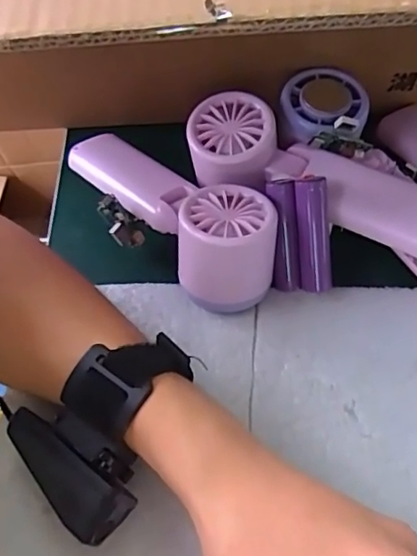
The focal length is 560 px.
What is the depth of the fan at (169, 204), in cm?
34.4
